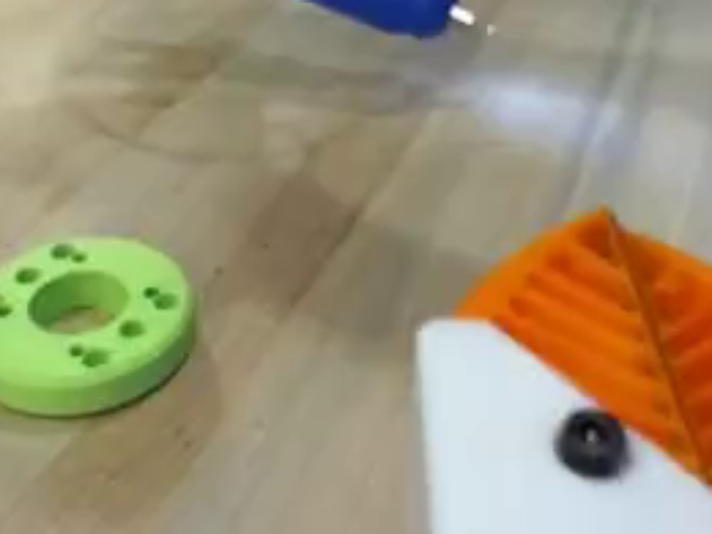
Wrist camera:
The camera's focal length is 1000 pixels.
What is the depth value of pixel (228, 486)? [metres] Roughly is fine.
It's roughly 0.36 metres from the lens.
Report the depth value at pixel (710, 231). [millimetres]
Looks like 472 millimetres.
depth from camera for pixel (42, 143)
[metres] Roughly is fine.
It's about 0.53 metres away.
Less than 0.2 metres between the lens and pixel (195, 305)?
nope
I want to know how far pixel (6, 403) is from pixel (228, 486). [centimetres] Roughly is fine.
roughly 9 centimetres
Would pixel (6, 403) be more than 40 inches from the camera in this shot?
nope
